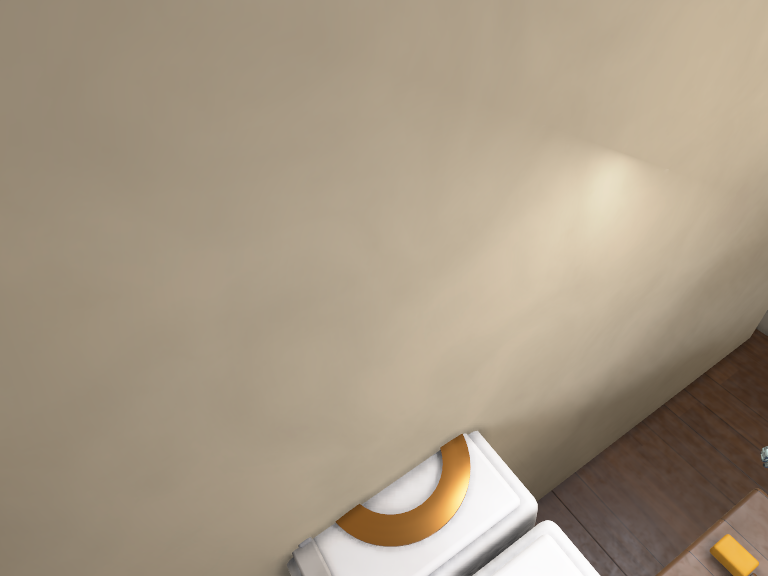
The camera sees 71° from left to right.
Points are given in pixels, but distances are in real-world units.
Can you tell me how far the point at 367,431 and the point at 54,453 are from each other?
589 mm

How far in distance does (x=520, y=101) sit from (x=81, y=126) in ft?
1.872

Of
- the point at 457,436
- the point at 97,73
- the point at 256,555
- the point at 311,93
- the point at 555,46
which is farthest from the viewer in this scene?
the point at 457,436

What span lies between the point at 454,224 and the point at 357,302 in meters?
0.202

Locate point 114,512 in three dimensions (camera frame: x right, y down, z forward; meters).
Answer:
(-0.424, 0.354, 0.842)

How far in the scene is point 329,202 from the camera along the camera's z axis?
70.0 cm

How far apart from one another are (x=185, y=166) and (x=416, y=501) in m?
1.045

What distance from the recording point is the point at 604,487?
7.646 ft

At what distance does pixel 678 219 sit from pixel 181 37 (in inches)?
49.36

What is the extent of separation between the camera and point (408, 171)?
2.436 feet

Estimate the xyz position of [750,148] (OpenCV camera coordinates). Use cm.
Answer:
(90.1, -34.3, 131.4)

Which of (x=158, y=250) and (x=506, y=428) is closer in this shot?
(x=158, y=250)

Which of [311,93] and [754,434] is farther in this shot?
[754,434]

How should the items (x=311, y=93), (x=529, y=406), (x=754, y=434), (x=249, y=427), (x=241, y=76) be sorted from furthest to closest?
(x=754, y=434) > (x=529, y=406) > (x=249, y=427) > (x=311, y=93) > (x=241, y=76)

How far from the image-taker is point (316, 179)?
666mm

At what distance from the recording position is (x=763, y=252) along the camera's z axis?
1.914m

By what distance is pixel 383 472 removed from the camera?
129.5 cm

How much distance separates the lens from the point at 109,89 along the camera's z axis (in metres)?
0.483

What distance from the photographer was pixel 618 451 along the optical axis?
2422mm

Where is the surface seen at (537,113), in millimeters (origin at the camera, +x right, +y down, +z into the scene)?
(234, -266, 815)

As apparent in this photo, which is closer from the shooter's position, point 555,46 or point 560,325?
point 555,46

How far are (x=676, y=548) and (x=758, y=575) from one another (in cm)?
84.9

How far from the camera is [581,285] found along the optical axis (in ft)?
4.146
